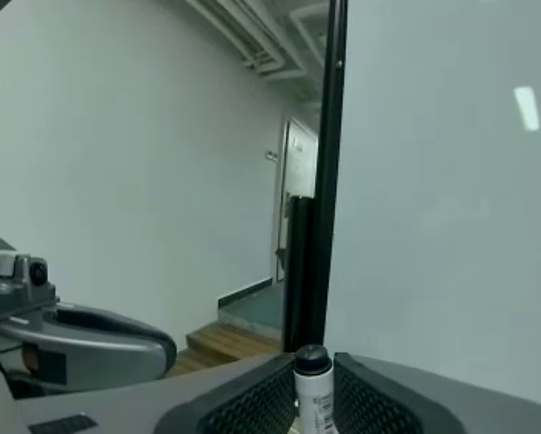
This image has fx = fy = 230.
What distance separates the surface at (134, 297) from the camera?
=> It's about 137.3 centimeters away.
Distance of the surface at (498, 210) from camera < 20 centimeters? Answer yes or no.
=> Yes.
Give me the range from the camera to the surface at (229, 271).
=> The surface at (229, 271) sits about 210.8 centimeters away.
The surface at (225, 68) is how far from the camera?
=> It's about 191.3 centimeters away.
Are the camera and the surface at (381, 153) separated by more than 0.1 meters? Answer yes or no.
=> Yes.
